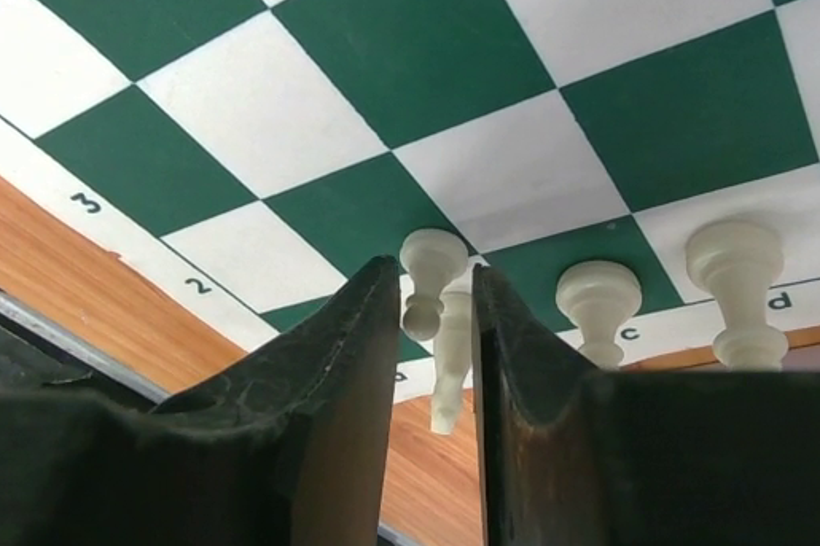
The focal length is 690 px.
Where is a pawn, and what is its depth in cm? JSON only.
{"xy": [599, 298], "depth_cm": 15.7}
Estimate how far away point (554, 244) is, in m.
0.155
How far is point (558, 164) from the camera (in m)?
0.136
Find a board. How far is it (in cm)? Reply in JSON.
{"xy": [295, 37], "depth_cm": 12.1}
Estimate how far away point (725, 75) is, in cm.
11.6
